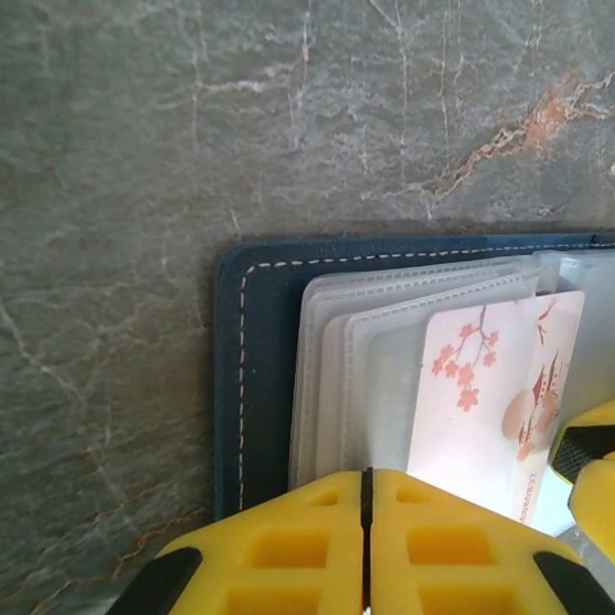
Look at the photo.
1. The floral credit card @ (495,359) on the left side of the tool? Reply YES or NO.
NO
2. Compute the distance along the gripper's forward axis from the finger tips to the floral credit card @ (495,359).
Estimated 0.027m.
